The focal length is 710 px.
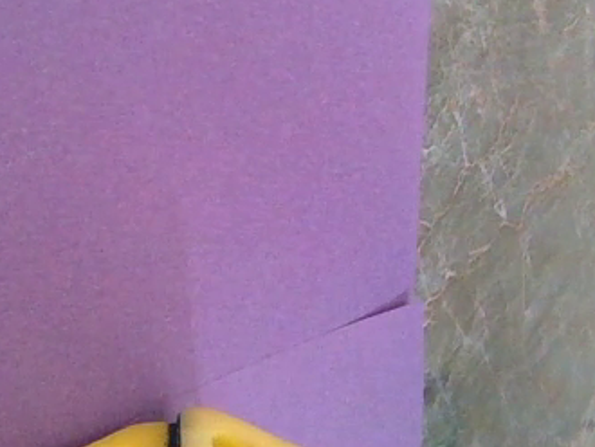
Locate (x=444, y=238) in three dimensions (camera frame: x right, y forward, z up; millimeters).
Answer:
(29, 148, -3)

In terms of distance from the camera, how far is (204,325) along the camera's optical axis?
9.8 cm

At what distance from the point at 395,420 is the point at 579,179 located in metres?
0.097

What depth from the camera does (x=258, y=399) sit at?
4.27 inches

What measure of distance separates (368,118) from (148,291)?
2.05 inches

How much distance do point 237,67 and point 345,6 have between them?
0.027 metres

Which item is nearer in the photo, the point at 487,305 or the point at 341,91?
the point at 341,91

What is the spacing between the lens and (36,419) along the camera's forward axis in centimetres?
7.9

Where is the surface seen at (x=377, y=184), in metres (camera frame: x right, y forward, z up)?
(0.013, 0.127, 0.007)

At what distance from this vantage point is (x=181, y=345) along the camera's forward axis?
0.095 metres

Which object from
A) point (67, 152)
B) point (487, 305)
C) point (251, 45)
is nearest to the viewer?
point (67, 152)

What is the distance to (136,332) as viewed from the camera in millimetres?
88

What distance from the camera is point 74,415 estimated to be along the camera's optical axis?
0.083 meters

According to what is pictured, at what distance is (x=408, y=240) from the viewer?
0.448ft

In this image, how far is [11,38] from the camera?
0.070 meters

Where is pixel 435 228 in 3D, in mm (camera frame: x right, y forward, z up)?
(26, 145, -1)

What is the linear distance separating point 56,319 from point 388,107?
0.234ft

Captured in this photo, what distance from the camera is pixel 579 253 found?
20.9 centimetres

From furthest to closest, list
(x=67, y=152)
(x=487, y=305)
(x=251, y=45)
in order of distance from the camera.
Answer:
1. (x=487, y=305)
2. (x=251, y=45)
3. (x=67, y=152)

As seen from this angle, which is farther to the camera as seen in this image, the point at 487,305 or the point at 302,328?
the point at 487,305

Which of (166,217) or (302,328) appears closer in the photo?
(166,217)

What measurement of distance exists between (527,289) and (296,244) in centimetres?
9.2

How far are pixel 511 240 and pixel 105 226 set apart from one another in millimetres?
116
